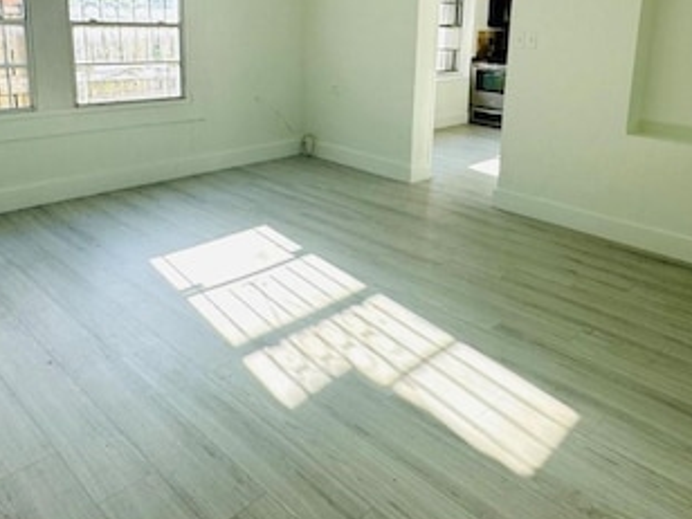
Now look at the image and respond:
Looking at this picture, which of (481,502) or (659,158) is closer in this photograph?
(481,502)

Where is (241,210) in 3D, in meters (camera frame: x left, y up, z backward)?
(0.82, 0.43, -4.96)

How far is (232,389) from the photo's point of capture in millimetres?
2695

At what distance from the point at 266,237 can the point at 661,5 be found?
10.9 ft

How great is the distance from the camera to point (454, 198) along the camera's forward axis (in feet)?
17.6

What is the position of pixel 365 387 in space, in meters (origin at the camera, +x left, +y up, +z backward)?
(-0.10, -0.55, -2.71)

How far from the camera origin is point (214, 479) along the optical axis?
2.21 m

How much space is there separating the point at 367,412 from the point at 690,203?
2.90 metres

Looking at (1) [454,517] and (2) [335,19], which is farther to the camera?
(2) [335,19]

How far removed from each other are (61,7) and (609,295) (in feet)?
14.8

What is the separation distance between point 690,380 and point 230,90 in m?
4.76

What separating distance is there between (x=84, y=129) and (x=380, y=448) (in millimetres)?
3999

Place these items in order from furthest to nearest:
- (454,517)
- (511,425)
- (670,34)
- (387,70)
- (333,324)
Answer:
(387,70) → (670,34) → (333,324) → (511,425) → (454,517)

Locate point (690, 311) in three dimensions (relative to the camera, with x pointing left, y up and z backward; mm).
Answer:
(-2010, -290, -3369)

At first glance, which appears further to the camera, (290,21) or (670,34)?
(290,21)

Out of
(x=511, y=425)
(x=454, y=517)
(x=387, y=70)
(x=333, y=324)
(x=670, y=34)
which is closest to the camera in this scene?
(x=454, y=517)

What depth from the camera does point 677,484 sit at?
84.6 inches

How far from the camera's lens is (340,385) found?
8.93 feet

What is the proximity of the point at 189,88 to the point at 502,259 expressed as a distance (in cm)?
337

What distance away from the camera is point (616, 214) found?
4.38 m

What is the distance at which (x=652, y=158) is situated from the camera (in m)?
4.08

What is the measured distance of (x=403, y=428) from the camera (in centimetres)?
245

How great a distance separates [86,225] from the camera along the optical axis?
15.0 feet
